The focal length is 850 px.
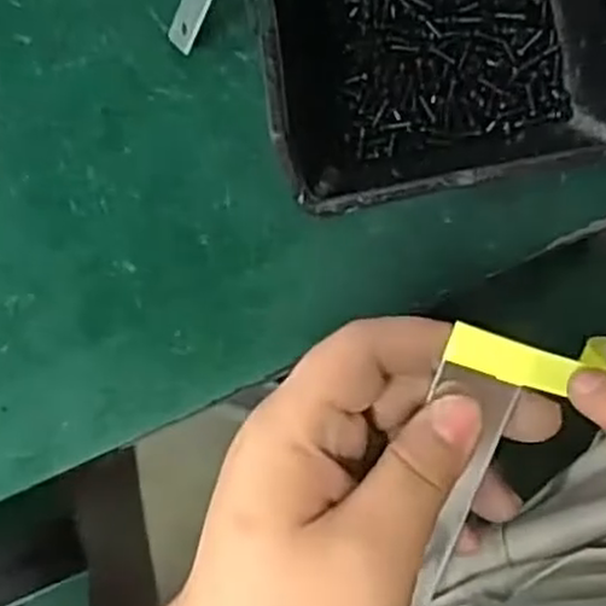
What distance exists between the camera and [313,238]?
33.2 cm

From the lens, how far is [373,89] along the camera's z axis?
322mm

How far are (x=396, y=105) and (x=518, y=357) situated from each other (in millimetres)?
120

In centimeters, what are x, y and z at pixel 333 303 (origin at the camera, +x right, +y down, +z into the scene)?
(1.3, 0.0, 33.4)

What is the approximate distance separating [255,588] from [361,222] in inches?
5.96

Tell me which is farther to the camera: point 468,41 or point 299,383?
point 468,41

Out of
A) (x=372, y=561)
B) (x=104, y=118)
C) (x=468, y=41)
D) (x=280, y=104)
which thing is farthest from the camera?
(x=104, y=118)

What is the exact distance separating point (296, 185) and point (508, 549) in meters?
0.243

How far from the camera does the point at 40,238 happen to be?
355mm

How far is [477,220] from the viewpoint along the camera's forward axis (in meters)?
0.326

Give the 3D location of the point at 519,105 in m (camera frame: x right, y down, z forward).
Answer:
(0.081, -0.073, 0.313)

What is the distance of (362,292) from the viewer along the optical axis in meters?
0.334

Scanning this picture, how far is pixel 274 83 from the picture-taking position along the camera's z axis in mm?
276

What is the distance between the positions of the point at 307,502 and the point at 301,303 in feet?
0.374

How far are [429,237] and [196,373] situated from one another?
106mm

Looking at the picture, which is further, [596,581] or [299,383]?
[596,581]

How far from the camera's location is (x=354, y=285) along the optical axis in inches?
13.12

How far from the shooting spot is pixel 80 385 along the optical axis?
0.342 meters

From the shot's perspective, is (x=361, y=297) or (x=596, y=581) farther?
(x=596, y=581)

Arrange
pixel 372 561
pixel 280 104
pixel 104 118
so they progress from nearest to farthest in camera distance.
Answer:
pixel 372 561, pixel 280 104, pixel 104 118

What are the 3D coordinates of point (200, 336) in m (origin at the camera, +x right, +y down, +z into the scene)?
(-0.040, 0.013, 0.337)

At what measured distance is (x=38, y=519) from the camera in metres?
0.518

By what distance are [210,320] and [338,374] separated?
0.109 meters
